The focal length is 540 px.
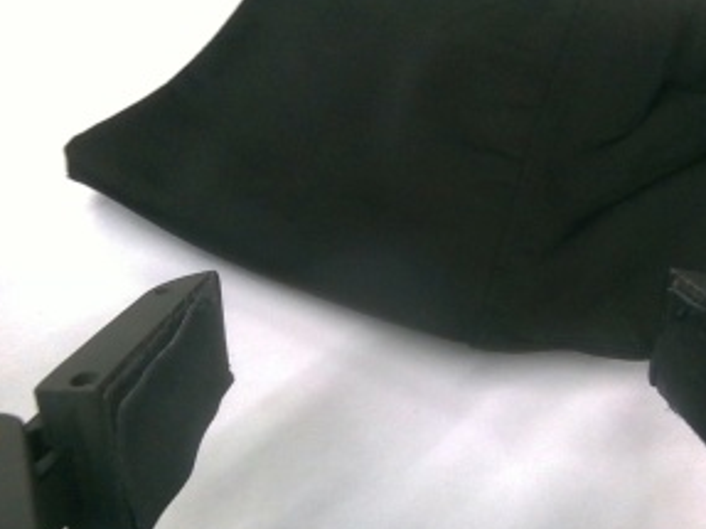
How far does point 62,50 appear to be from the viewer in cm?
19.1

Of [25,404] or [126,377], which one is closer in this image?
[126,377]

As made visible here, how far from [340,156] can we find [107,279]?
74mm

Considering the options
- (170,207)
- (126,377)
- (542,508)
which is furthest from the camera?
(170,207)

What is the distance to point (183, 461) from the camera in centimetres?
8.0

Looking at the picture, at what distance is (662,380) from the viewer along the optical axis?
86 millimetres

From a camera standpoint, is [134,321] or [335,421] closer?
[134,321]

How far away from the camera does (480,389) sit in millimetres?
136

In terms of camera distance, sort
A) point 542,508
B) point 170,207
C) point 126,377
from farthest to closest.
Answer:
point 170,207 > point 542,508 > point 126,377

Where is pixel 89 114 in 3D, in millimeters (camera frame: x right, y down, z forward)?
(-84, -48, 177)

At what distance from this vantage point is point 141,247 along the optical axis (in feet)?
0.50

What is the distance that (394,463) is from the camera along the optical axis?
0.13 metres

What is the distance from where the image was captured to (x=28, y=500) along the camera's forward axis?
54mm

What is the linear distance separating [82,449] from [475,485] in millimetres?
91

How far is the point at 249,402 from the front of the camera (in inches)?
5.28

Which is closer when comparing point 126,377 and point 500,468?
point 126,377

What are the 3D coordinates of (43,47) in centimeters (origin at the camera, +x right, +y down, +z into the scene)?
(-10.7, -7.5, 19.1)

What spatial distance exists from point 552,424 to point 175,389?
0.312ft

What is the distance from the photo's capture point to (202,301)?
0.09m

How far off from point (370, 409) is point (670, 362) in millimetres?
71

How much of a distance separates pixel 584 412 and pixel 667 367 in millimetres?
52

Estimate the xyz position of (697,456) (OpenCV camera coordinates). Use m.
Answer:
(0.086, 0.048, 0.128)

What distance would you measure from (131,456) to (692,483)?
0.13 meters
